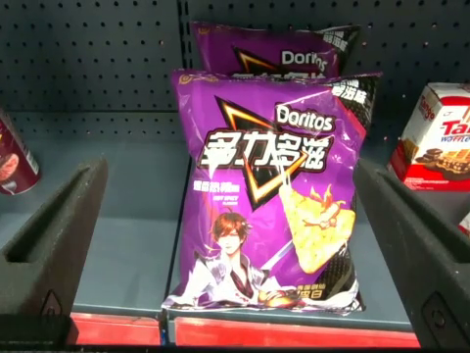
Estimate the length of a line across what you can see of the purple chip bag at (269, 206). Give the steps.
Real size ≈ 21.4 cm
Opposite edges: (265, 307), (275, 82)
Size in the image = √((275 - 265)² + (307 - 82)²) = 225 px
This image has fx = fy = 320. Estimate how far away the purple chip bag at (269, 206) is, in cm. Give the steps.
Depth = focal length × real size / size in the image = 320 × 21.4 / 225 = 30.4 cm
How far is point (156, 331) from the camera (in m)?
0.345
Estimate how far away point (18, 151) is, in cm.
44.6
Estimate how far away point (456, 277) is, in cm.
7.1
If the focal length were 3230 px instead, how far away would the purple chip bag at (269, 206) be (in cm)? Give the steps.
Depth = focal length × real size / size in the image = 3230 × 21.4 / 225 = 307.2 cm
